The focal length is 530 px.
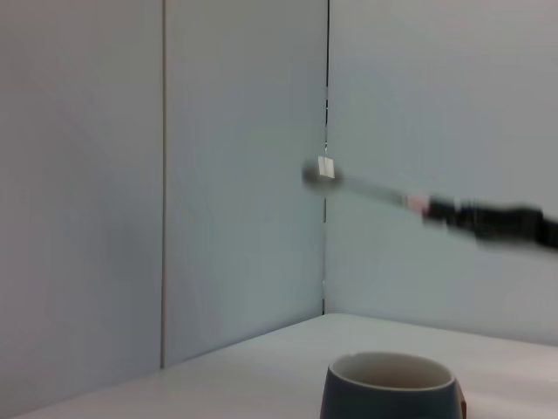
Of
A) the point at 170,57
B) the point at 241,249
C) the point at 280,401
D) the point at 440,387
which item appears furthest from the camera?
the point at 241,249

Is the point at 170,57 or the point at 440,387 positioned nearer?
the point at 440,387

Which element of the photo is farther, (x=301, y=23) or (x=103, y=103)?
(x=301, y=23)

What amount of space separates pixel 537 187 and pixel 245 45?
465 mm

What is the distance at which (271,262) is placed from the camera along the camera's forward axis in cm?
81.1

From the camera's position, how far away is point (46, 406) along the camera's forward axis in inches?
19.58

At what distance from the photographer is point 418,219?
86.9 cm

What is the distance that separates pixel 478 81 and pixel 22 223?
2.196ft

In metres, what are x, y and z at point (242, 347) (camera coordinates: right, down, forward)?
(-0.041, 0.183, 0.713)

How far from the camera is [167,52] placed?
0.617m

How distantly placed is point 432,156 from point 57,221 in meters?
0.588

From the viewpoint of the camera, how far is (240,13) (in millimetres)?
737

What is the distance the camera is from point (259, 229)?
0.782 meters

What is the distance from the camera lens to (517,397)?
54.6 cm

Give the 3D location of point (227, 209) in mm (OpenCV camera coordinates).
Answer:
(-62, -4, 716)

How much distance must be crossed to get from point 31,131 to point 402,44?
0.628 metres

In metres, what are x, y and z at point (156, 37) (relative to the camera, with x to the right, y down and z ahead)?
(-0.131, -0.196, 0.602)

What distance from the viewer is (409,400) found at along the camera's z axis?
0.947 feet

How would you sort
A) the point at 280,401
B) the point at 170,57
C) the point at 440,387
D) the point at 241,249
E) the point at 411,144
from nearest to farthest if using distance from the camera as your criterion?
1. the point at 440,387
2. the point at 280,401
3. the point at 170,57
4. the point at 241,249
5. the point at 411,144

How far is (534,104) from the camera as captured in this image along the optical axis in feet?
2.547

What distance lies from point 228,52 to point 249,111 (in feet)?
0.280

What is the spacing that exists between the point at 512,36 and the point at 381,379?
0.640 meters

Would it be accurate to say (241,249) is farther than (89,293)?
Yes
